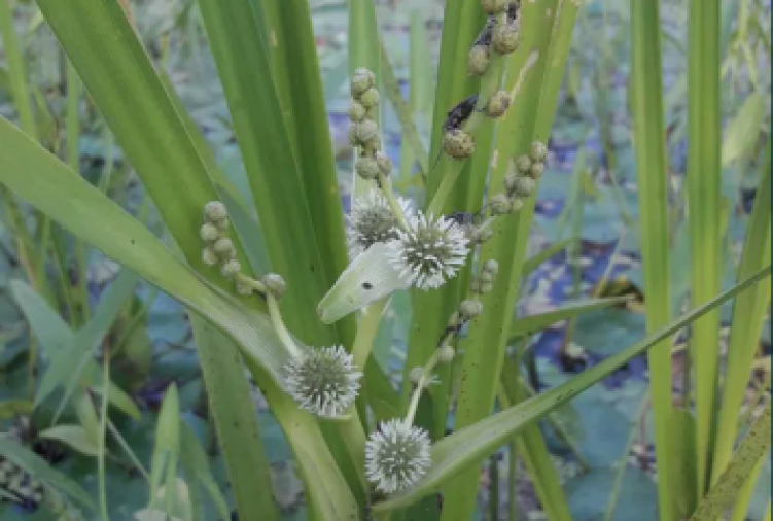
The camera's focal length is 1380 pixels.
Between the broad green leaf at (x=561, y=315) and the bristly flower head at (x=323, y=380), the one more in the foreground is the bristly flower head.
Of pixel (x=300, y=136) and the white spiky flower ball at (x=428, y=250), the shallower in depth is the white spiky flower ball at (x=428, y=250).
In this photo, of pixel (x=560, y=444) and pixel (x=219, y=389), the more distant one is pixel (x=560, y=444).
